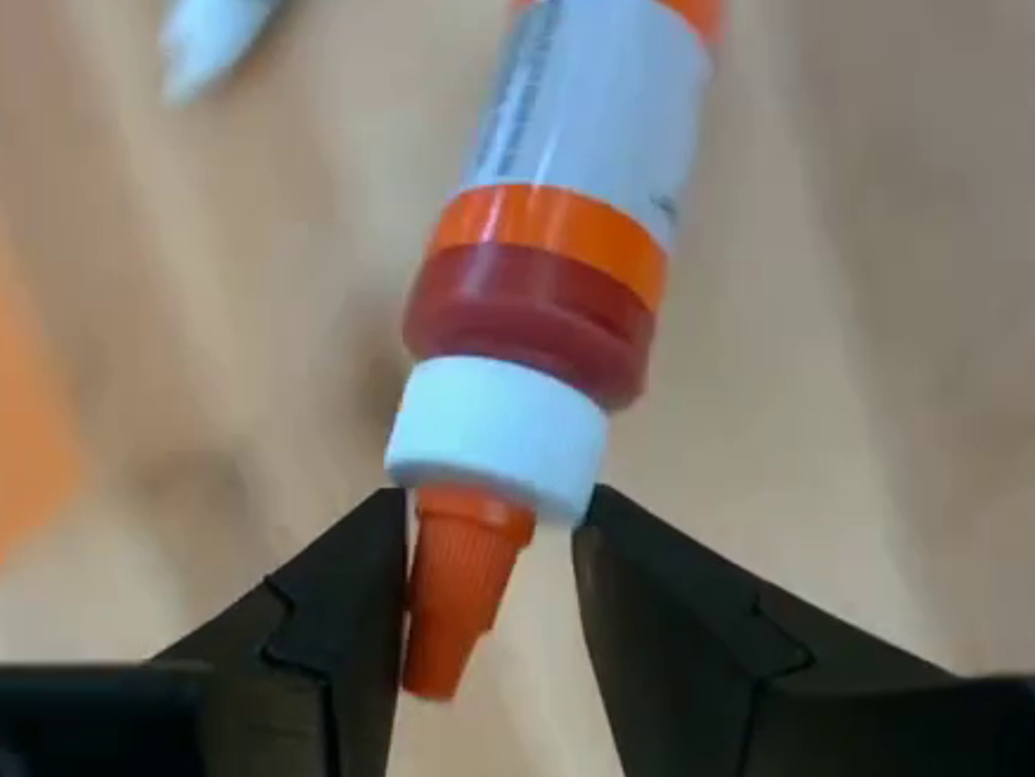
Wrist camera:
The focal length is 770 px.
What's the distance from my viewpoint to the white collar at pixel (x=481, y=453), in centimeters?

8.9 centimeters

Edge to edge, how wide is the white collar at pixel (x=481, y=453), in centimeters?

1.5 centimeters

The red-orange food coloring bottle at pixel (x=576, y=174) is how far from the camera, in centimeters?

9.6 centimeters

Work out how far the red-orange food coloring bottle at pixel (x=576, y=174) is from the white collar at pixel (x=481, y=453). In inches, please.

1.5 inches

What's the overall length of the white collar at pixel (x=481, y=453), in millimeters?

25 millimeters

